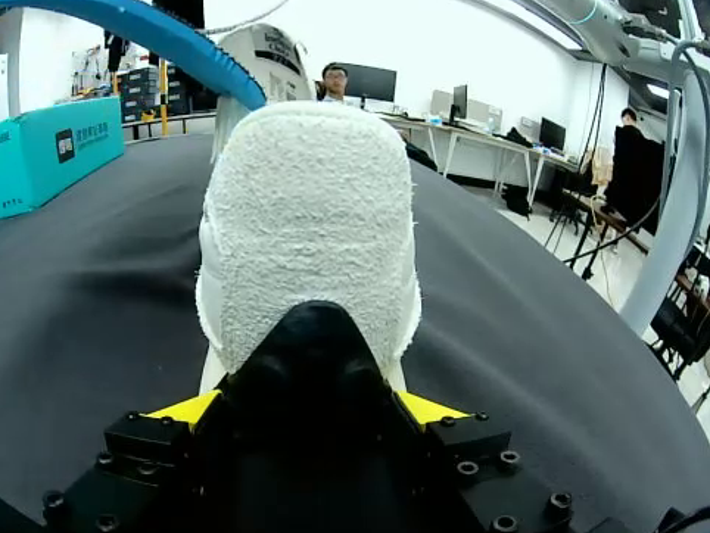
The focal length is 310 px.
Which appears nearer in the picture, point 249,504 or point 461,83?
point 249,504

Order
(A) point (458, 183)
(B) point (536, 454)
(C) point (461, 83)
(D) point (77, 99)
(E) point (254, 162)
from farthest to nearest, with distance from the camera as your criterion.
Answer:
(A) point (458, 183), (C) point (461, 83), (D) point (77, 99), (B) point (536, 454), (E) point (254, 162)

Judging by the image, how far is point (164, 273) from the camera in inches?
7.53

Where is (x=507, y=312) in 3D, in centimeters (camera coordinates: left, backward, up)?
(-11.2, -20.6, -3.2)

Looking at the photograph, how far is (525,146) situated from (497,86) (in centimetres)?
85.4

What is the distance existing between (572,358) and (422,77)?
3575mm

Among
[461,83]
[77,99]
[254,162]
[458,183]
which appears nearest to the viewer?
[254,162]

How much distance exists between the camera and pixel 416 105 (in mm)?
3107

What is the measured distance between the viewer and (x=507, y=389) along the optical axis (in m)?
0.146

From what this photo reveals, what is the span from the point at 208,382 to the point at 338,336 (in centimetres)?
7.7

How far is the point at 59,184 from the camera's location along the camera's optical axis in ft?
1.077

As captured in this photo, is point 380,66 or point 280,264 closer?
point 280,264

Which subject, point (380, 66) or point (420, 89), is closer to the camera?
point (380, 66)

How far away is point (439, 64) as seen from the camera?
2902 millimetres

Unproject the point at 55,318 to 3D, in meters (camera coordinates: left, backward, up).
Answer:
(0.191, -0.128, -0.033)

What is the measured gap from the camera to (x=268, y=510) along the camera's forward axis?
8.2 cm

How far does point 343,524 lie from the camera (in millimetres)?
82

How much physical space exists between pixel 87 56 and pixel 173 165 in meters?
3.481

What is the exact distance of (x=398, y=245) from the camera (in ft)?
0.269

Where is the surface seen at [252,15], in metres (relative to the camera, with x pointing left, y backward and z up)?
(0.882, -2.197, 2.498)

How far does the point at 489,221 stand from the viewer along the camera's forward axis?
370 millimetres

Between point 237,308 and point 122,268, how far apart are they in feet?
0.596
